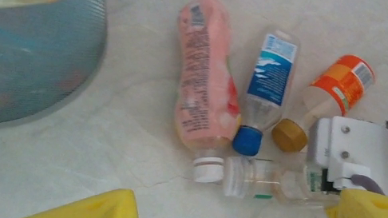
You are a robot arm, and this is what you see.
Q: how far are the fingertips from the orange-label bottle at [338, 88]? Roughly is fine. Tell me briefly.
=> Distance is 12 in.
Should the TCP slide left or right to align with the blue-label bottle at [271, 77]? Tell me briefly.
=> Going by the photo, right.
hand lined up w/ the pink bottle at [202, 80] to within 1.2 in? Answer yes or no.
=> No.
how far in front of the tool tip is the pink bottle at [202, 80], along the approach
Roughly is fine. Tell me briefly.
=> 9 in ahead.
